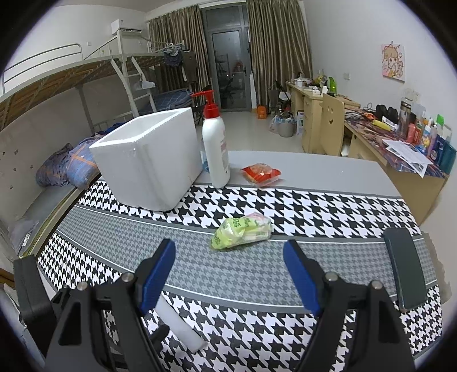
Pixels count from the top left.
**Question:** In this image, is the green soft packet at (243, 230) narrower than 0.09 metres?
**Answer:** yes

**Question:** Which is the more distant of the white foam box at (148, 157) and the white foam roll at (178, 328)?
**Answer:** white foam box

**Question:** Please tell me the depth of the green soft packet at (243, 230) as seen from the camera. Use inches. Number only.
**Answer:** 9.7

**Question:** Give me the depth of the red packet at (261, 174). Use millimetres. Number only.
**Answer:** 356

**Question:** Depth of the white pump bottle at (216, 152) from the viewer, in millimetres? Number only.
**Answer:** 321

